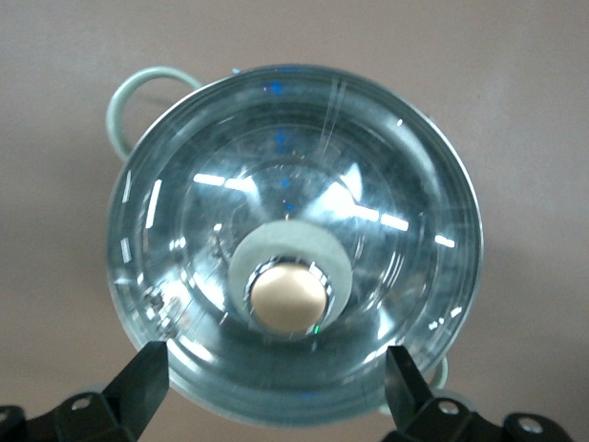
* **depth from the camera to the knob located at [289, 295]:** 0.180 metres
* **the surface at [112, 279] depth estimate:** 0.239 metres
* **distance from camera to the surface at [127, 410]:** 0.116 metres
